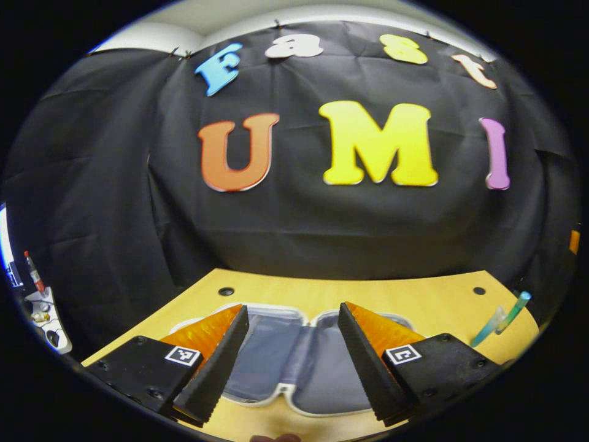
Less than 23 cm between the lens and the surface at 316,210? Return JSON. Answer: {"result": false}
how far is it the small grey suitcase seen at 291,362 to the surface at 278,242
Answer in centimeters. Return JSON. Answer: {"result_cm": 41.4}
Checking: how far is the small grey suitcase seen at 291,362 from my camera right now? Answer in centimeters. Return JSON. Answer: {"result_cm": 23.4}
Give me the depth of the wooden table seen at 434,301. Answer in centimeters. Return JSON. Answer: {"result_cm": 40.3}
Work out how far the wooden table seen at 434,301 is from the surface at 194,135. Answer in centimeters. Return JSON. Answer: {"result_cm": 101.4}
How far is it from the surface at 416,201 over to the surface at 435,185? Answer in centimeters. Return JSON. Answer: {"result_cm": 8.3}
